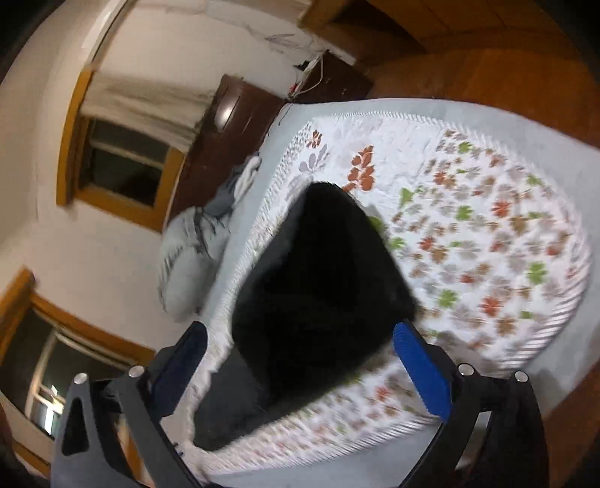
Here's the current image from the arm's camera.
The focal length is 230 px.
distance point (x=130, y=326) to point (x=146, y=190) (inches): 55.9
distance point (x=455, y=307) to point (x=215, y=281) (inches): 59.3
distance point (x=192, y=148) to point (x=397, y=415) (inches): 86.6
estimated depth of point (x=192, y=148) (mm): 1744
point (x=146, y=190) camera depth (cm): 199.2
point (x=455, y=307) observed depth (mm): 106
